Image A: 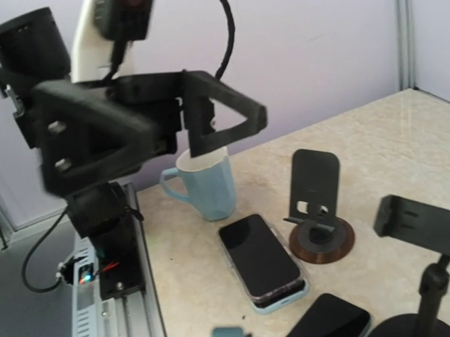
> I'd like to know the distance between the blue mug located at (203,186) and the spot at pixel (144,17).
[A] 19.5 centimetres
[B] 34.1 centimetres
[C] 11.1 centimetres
[B]
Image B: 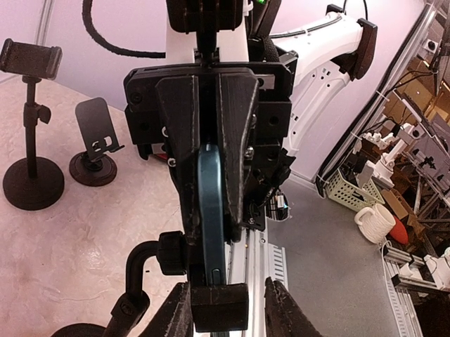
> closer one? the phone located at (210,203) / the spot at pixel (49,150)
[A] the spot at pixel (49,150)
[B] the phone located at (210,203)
[B]
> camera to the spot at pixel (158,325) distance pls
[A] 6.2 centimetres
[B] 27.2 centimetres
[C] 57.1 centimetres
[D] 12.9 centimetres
[A]
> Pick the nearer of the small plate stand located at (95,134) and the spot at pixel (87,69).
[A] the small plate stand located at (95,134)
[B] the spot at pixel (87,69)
[A]
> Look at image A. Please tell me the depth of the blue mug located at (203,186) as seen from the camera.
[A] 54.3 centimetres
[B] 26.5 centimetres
[A]
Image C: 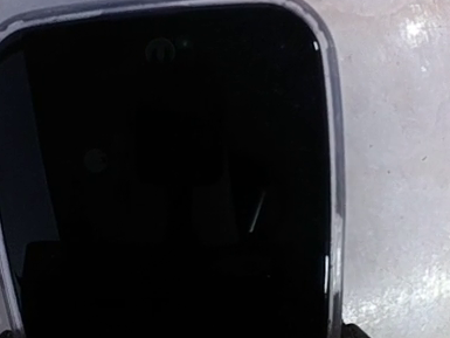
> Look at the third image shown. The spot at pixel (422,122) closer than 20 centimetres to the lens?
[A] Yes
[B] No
[A]
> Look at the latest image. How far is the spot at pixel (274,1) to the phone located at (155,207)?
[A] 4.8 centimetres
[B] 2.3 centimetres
[A]
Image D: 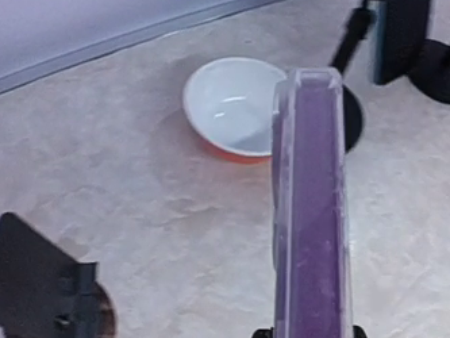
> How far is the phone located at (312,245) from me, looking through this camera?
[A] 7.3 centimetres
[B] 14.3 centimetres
[A]
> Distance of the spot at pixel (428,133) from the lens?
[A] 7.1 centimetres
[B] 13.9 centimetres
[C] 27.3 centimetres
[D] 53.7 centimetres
[D]
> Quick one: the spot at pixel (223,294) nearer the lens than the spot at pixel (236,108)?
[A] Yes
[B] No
[A]
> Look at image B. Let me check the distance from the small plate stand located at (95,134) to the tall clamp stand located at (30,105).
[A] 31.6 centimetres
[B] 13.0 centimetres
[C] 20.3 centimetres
[B]
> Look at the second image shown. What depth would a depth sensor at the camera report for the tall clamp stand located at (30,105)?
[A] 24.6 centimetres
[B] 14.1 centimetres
[A]
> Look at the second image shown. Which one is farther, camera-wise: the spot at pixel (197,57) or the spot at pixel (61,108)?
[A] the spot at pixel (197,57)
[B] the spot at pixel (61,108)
[B]
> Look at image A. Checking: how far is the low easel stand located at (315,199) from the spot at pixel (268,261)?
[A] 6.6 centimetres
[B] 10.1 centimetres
[B]
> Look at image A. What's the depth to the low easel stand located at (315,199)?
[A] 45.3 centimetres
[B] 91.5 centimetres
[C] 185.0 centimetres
[A]
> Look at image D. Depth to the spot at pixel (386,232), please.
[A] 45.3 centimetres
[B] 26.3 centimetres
[A]
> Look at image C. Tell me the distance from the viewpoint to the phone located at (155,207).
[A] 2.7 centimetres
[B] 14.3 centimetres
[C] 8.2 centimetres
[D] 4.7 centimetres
[C]
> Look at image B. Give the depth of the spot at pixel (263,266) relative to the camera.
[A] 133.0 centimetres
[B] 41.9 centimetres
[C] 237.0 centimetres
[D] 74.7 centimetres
[B]
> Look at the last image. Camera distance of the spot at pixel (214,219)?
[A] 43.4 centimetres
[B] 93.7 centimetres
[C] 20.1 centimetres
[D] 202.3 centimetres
[A]
